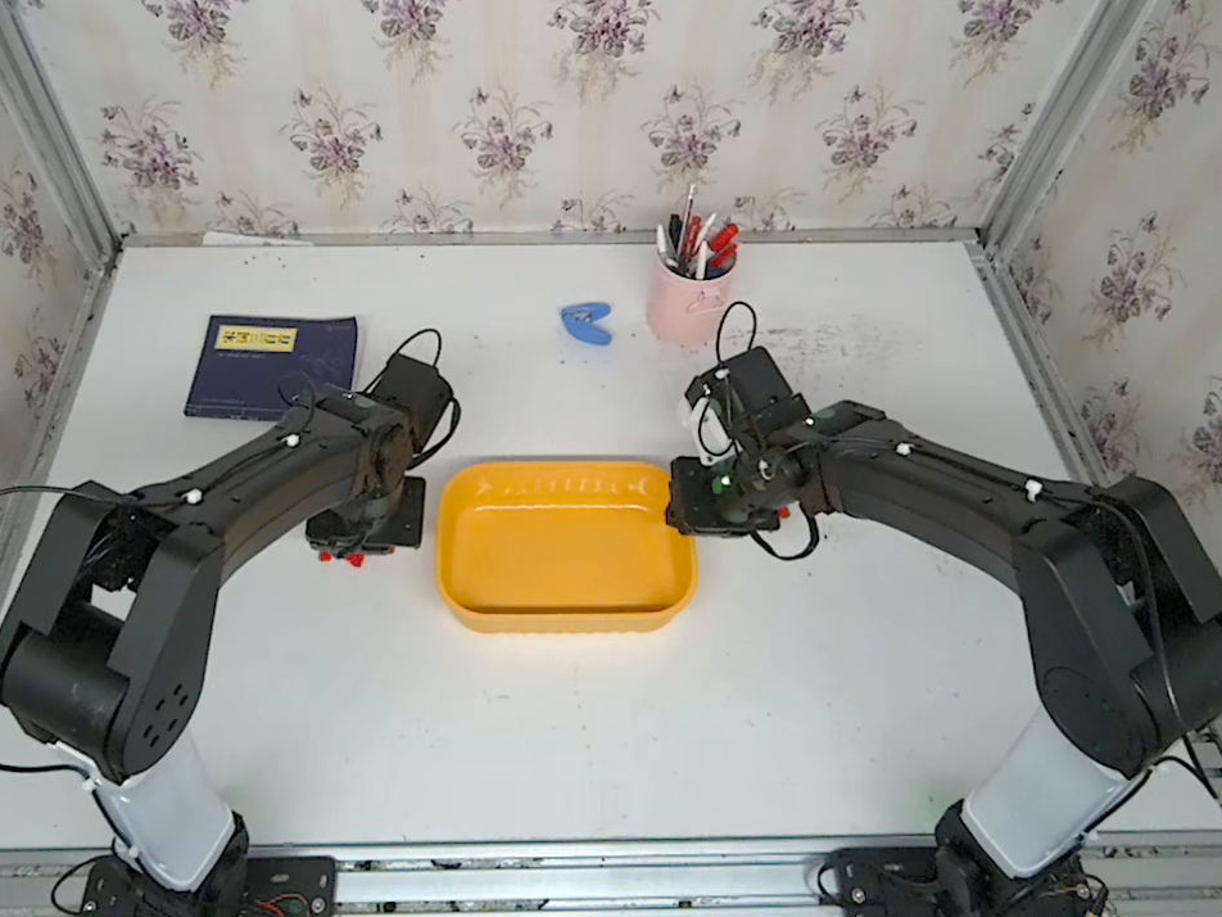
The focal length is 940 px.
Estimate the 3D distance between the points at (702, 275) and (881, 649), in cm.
42.2
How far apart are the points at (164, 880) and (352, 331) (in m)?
0.601
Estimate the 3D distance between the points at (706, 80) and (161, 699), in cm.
88.8
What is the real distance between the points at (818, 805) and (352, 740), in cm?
45.6
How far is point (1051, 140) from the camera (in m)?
1.134
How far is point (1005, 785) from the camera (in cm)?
60.8
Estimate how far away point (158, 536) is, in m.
0.504
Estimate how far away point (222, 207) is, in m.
1.225
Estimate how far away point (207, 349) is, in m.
1.096
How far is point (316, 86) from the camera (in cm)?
109.9
